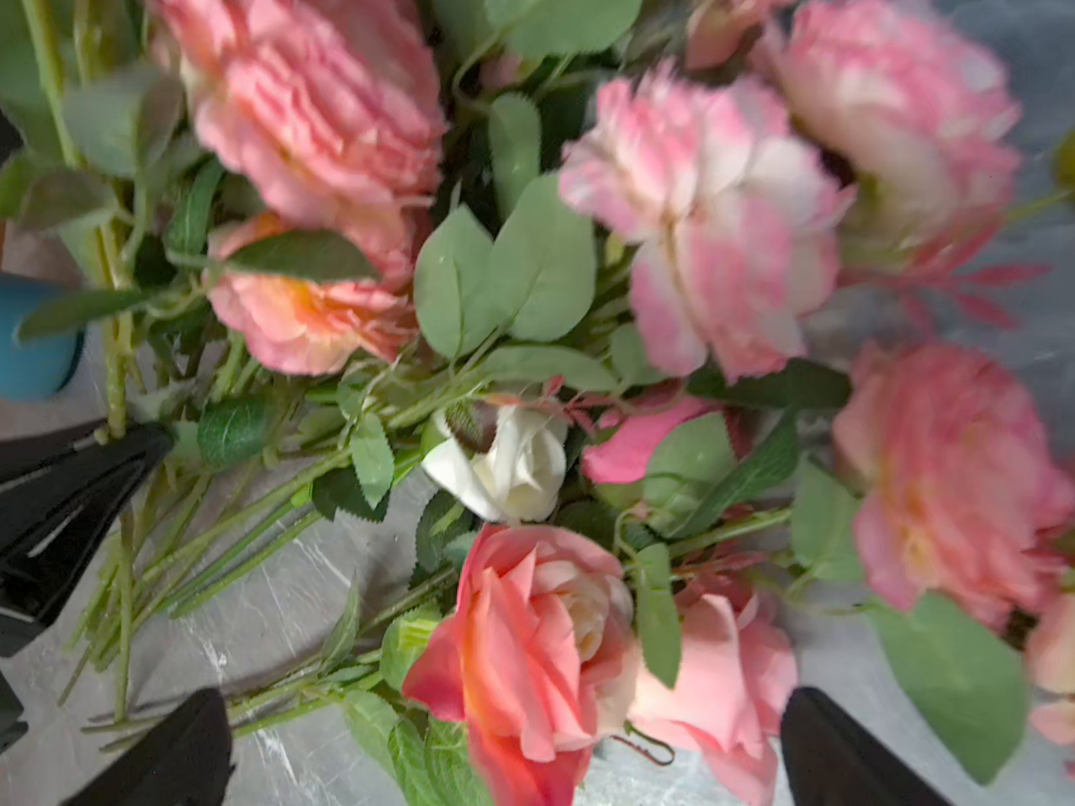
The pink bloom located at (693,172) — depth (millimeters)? Roughly 118 millimeters.
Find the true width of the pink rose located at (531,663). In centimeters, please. Looks like 6 centimeters.
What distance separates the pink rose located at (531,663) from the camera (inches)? Its depth is about 7 inches.
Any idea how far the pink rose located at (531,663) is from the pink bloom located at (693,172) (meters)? About 0.13 meters.
